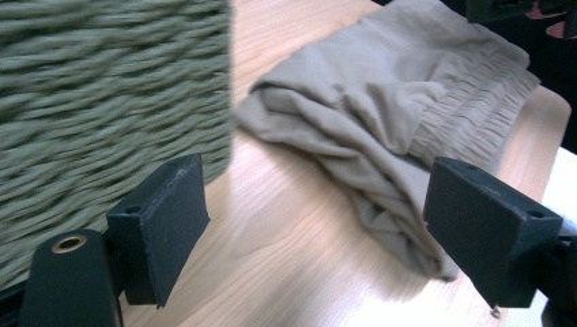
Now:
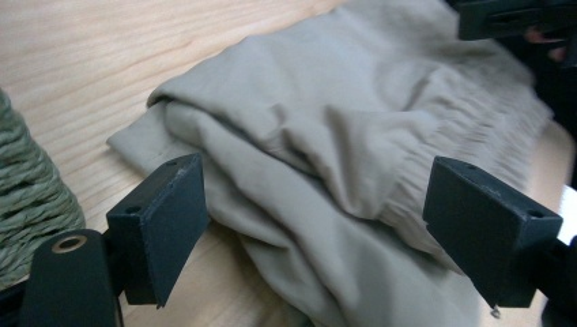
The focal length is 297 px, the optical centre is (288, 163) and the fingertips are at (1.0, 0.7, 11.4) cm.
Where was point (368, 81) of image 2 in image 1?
[393, 68]
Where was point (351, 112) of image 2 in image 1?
[385, 84]
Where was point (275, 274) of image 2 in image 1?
[349, 175]
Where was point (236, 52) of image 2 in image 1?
[302, 54]
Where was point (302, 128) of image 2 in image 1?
[355, 95]
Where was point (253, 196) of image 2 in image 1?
[332, 132]
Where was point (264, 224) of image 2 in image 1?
[340, 148]
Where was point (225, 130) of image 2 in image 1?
[307, 99]
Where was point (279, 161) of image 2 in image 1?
[343, 115]
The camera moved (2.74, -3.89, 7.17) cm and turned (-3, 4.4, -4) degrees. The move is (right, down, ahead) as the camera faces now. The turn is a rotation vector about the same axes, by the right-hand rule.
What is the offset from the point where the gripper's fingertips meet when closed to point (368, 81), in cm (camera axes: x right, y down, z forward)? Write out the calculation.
Match in image 1: (393, 68)
Lens distortion: small
With the camera's turn undone = (393, 68) rotated by (3, -4.4, 4) degrees = (376, 60)
Disparity in y = 60 − 81 = -21 px
Pixels from centre = 60 − 163 = -103 px
Depth = (focal length × move down − pixels from centre × move ahead) / disparity = (297 × (-3.89) − (-103) × 7.17) / (-21) = (-1155.33 − (-738.51)) / (-21) = -416.82 / (-21) = 19.8 cm
Right of the camera = (x − centre x) × depth / focal length = (368 − 288) × 19.8 / 297 = 5.3 cm
Down from the camera = (y − centre y) × depth / focal length = (81 − 163) × 19.8 / 297 = -5.5 cm
Offset = (right, down, depth) − fingertips = (5.3, -5.5, 19.8) − (1.0, 0.7, 11.4) = (4.3, -6.2, 8.4) cm
If I closed now, would that point be between the fingertips? no
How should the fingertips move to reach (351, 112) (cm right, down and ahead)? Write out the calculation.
Match in image 1: (385, 84)
Lens distortion: small
With the camera's turn undone = (385, 84) rotated by (3, -4.4, 4) degrees = (367, 75)
Disparity in y = 75 − 112 = -37 px
Pixels from centre = 75 − 163 = -88 px
Depth = (focal length × move down − pixels from centre × move ahead) / disparity = (297 × (-3.89) − (-88) × 7.17) / (-37) = (-1155.33 − (-630.96)) / (-37) = -524.37 / (-37) = 14.2 cm
Right of the camera = (x − centre x) × depth / focal length = (351 − 288) × 14.2 / 297 = 3.0 cm
Down from the camera = (y − centre y) × depth / focal length = (112 − 163) × 14.2 / 297 = -2.4 cm
Offset = (right, down, depth) − fingertips = (3.0, -2.4, 14.2) − (1.0, 0.7, 11.4) = (2.0, -3.1, 2.8) cm
If I closed now, would that point be between the fingertips? no
